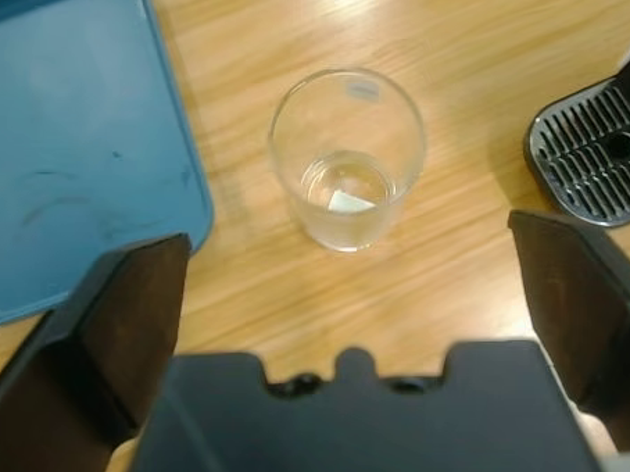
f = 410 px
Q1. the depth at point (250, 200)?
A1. 0.272 m.

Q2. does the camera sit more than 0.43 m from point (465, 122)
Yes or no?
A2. No.

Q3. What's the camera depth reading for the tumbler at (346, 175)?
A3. 0.272 m.

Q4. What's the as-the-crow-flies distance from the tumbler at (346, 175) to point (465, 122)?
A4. 0.088 m.

